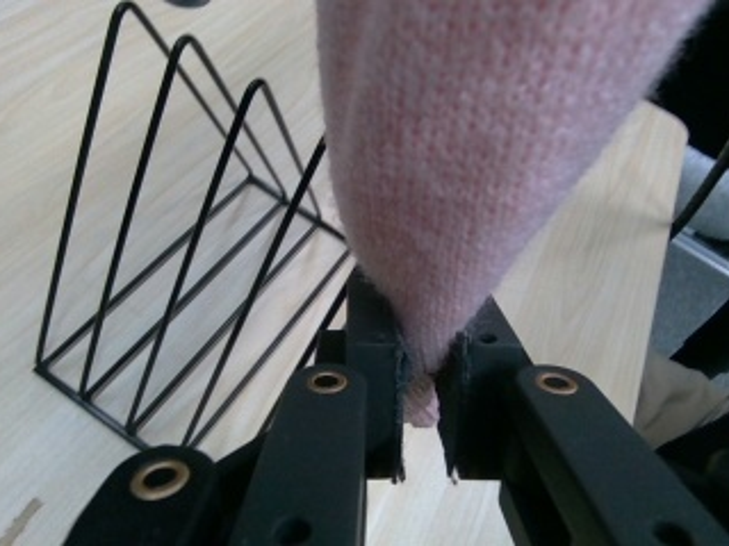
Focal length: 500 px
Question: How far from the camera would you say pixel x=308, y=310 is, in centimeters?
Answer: 33.5 cm

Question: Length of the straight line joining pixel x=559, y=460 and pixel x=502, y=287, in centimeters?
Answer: 33.9 cm

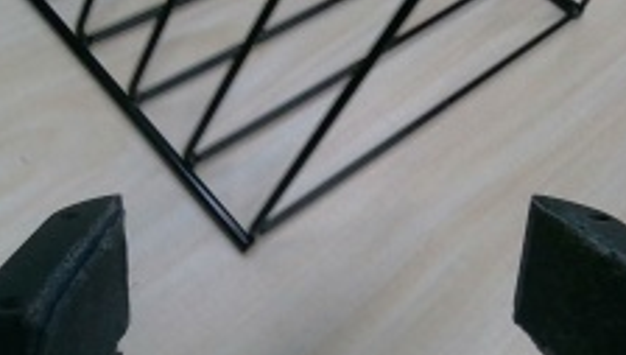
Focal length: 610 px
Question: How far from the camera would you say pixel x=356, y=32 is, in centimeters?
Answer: 24.7 cm

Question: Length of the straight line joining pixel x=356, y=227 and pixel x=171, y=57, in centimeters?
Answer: 9.2 cm

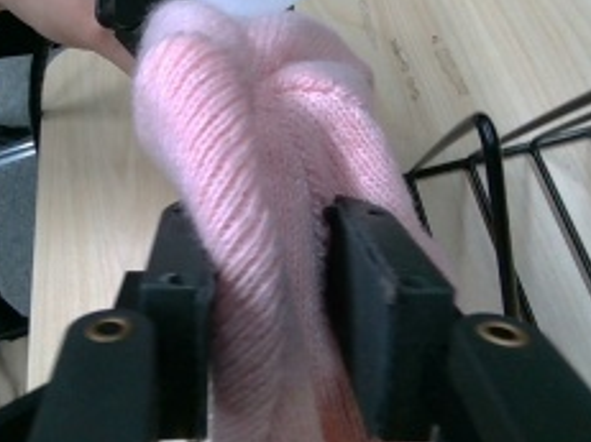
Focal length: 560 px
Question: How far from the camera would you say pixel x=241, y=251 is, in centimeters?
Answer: 9.0 cm

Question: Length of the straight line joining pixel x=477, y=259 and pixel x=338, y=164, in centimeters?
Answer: 18.2 cm

